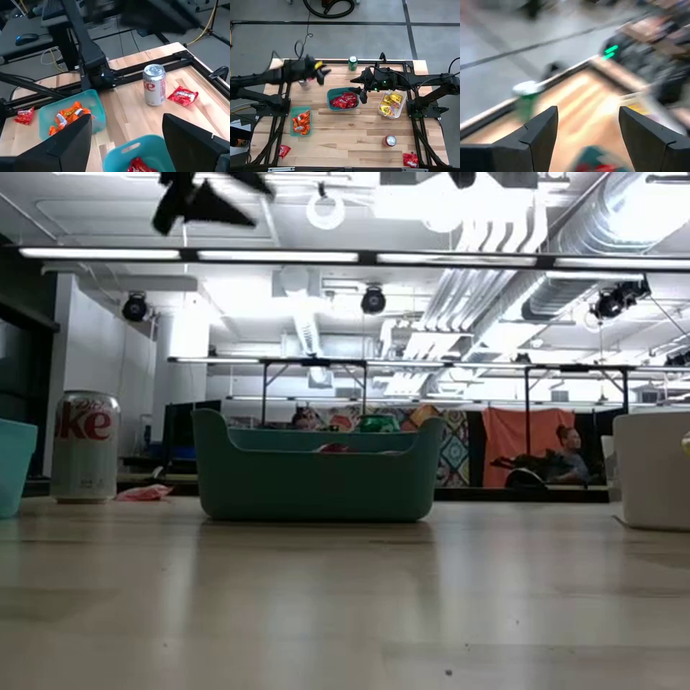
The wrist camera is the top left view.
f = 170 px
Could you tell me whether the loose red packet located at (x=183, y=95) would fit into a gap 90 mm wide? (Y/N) Y
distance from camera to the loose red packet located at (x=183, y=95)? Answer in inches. about 21.8 in
